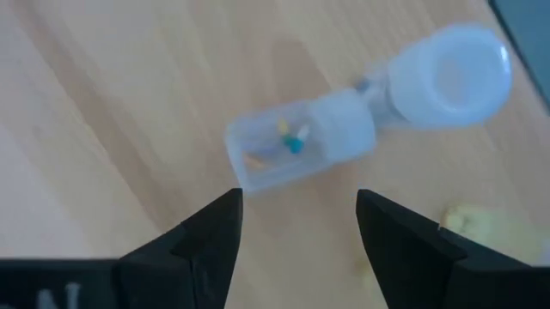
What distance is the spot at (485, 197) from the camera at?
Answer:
150 mm.
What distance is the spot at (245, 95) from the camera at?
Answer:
145 mm.
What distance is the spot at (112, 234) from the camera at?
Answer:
195 mm.
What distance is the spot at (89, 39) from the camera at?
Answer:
142 mm.
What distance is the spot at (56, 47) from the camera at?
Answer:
185 mm.
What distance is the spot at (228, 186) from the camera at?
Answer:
149 mm.
